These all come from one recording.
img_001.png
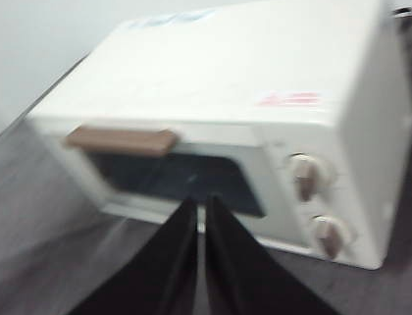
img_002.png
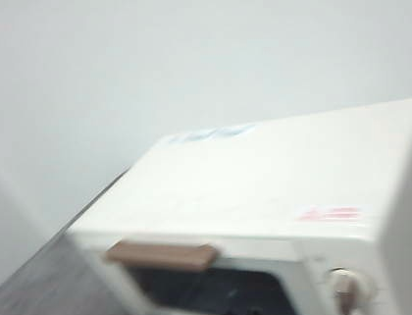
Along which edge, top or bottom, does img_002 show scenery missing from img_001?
top

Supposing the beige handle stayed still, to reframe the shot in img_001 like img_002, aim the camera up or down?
up

